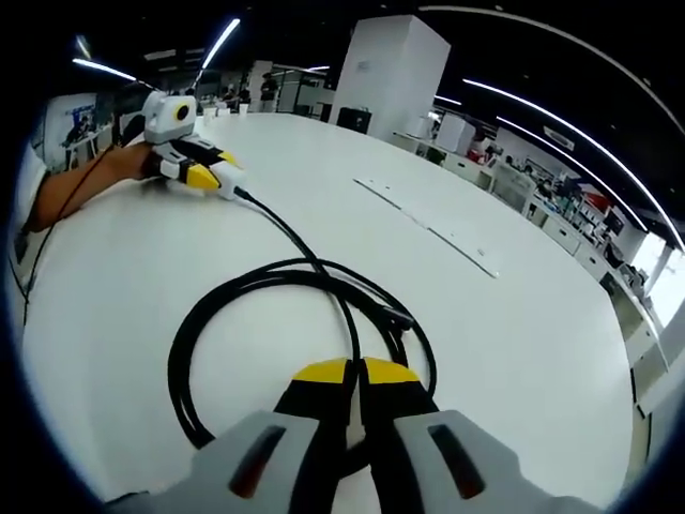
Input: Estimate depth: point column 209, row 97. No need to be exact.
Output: 371 cm.
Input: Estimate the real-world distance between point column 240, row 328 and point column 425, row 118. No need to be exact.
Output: 283 cm.
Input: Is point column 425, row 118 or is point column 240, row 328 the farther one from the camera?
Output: Point column 425, row 118.
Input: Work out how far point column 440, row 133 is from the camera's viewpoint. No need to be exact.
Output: 207 cm.
